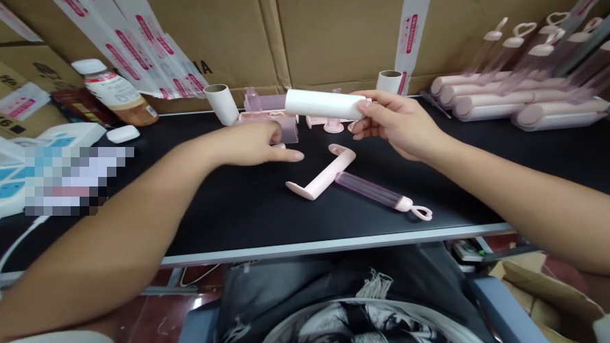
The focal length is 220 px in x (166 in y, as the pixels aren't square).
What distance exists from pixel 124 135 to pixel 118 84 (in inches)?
4.87

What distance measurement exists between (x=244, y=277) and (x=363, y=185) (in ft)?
1.156

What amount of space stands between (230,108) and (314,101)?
0.217m

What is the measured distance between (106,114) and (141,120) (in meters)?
0.085

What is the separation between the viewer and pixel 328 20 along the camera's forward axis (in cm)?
32.3

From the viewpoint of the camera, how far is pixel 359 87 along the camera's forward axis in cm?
44.2

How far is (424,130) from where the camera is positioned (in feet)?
0.747

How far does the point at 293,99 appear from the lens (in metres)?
0.254

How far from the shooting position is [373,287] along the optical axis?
1.385 feet

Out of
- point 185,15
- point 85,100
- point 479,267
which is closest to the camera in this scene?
point 185,15

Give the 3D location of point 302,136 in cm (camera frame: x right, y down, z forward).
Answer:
(-0.5, -8.9, 40.3)

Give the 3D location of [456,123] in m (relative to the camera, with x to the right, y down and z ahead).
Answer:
(0.298, -0.124, 0.404)

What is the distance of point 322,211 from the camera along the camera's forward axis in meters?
0.310

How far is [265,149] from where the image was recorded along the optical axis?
0.876 ft

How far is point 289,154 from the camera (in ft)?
0.974

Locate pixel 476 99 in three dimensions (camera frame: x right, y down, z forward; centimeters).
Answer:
(31.3, -17.2, 36.4)

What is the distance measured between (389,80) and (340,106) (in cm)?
20.4

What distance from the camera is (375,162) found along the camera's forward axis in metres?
0.361

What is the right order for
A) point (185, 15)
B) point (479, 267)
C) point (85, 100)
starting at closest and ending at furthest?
point (185, 15), point (85, 100), point (479, 267)

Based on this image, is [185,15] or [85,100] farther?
[85,100]

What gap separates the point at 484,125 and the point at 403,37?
27.4 cm
